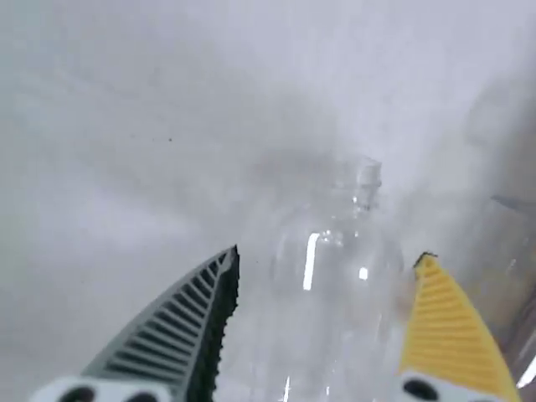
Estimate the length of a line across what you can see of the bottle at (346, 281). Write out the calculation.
Physical size ≈ 4.9 cm
Edge pixels: (269, 277), (398, 284)
Size in pixels = √((398 − 269)² + (284 − 277)²) = 129 px
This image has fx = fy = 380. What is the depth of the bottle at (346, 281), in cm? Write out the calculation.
Distance from the camera = focal length × physical size ÷ size in pixels = 380 × 4.9 ÷ 129 = 14.4 cm
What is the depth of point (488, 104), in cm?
12.3
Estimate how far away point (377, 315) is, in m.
0.14
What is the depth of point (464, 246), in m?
0.14
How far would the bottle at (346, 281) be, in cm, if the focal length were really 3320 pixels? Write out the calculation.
Distance from the camera = focal length × physical size ÷ size in pixels = 3320 × 4.9 ÷ 129 = 126.1 cm
